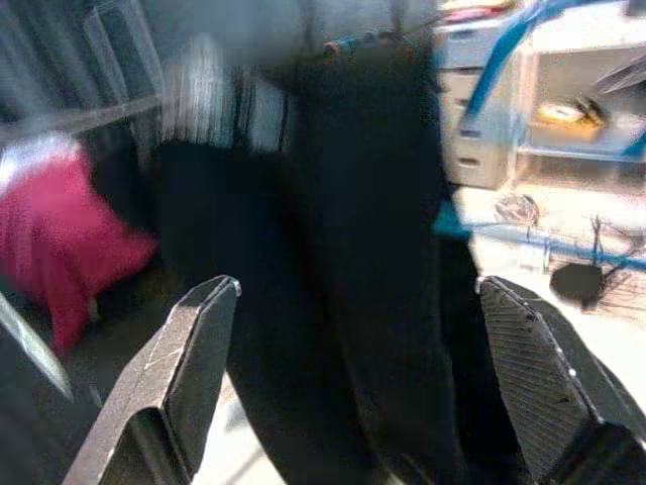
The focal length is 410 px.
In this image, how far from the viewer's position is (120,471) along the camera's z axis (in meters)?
0.06

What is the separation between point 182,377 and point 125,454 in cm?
1.4

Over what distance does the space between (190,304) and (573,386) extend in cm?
7.6

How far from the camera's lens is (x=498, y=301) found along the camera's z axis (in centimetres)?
10.0

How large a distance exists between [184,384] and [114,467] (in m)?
0.02

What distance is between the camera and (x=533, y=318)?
0.09 metres

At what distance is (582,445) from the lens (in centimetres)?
6.8

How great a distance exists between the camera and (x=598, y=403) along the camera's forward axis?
0.219 feet

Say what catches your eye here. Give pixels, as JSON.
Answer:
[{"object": "black garment", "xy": [343, 253]}]

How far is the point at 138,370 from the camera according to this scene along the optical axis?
75 mm

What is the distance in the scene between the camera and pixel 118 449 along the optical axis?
0.06 metres

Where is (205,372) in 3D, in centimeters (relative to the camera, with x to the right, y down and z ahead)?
(-2.5, 2.7, 8.4)

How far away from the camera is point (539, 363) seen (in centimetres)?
8.2

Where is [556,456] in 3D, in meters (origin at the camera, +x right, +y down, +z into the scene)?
(0.041, 0.038, 0.073)
